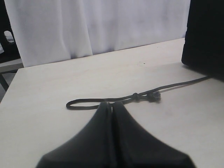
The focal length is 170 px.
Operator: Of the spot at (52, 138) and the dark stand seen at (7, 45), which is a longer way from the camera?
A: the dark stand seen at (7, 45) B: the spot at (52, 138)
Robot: A
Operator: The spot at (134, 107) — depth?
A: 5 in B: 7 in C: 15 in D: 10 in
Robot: C
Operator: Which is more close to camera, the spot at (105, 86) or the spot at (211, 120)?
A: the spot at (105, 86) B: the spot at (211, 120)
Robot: B
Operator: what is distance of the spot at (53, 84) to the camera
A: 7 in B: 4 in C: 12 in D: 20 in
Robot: D
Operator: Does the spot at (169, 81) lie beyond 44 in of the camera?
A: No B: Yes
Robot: A
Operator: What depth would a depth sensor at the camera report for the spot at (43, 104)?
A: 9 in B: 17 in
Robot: B
